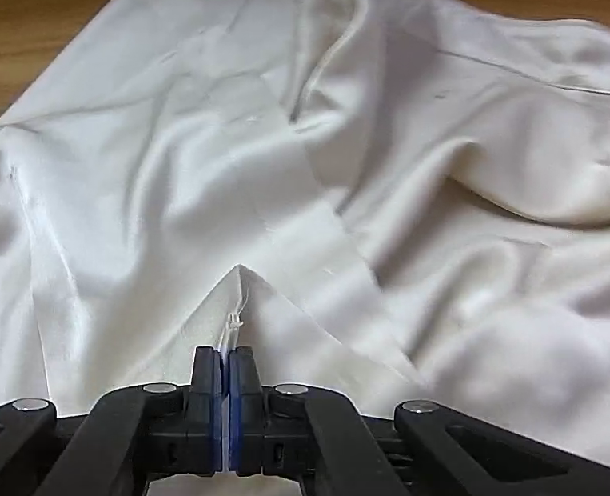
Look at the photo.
Q: Estimate the distance between the camera and the crumpled cream satin shirt at x=441, y=178. Answer in cm.
A: About 24 centimeters from the camera.
Q: Estimate the distance between the camera and pixel x=552, y=26. Answer in cm.
A: About 26 centimeters from the camera.
Q: Estimate the distance between the camera and pixel x=584, y=394. Answer in cm.
A: About 21 centimeters from the camera.
Q: Estimate the distance between the camera and pixel x=74, y=245. Answer in cm.
A: About 24 centimeters from the camera.
Q: Estimate the distance between the camera and pixel x=138, y=116. Answer in cm.
A: About 28 centimeters from the camera.
Q: Estimate the distance between the camera and pixel x=536, y=90. Answer in cm.
A: About 25 centimeters from the camera.
Q: Estimate the distance that separates the crumpled cream satin shirt at x=441, y=178 and pixel x=138, y=116. Answer in cm.
A: It's about 15 centimeters.
Q: Calculate the distance from pixel x=277, y=239 to pixel x=74, y=245. Answer in cm.
A: Roughly 9 centimeters in a straight line.
